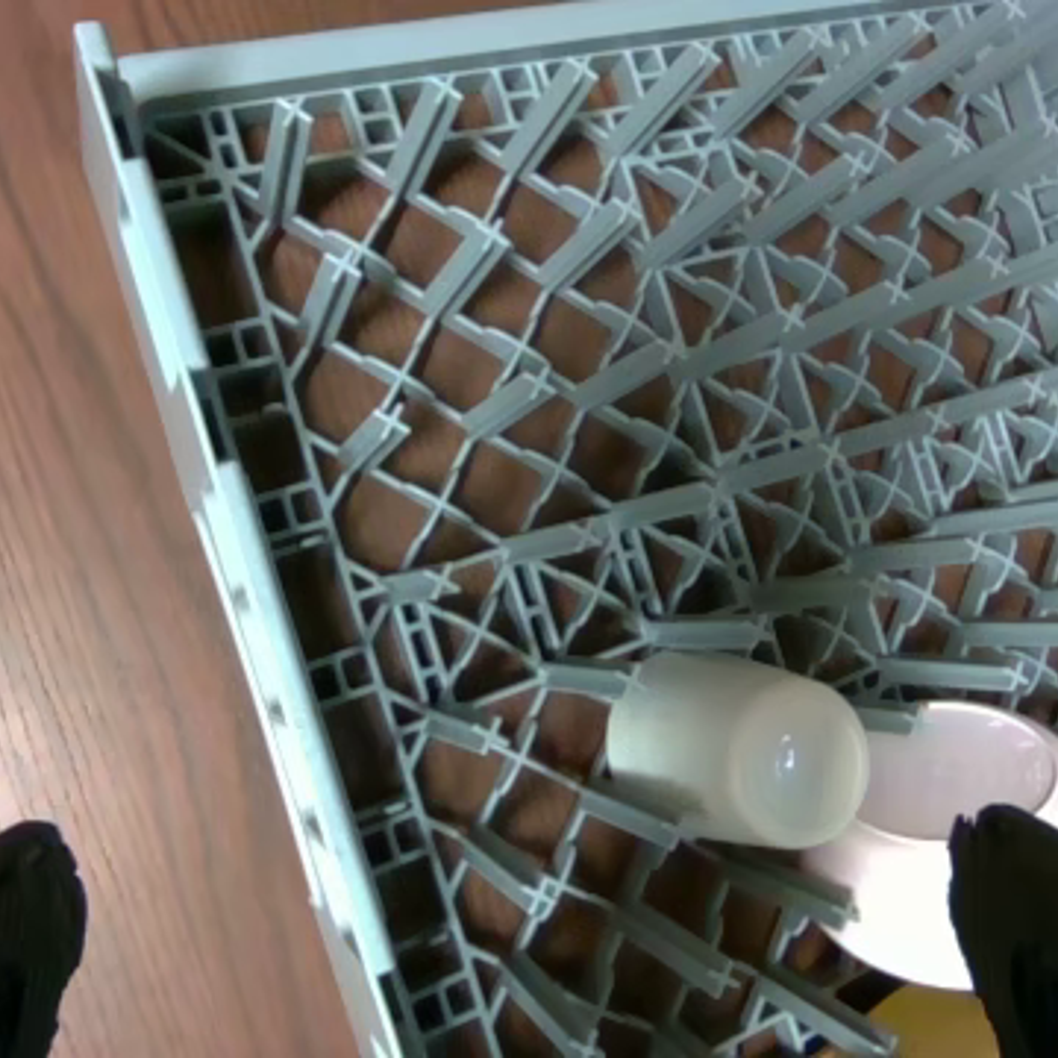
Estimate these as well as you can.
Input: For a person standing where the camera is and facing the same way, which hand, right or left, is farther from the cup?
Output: left
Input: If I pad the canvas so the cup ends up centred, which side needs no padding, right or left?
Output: left
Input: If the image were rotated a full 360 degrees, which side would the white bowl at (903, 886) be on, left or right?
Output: right
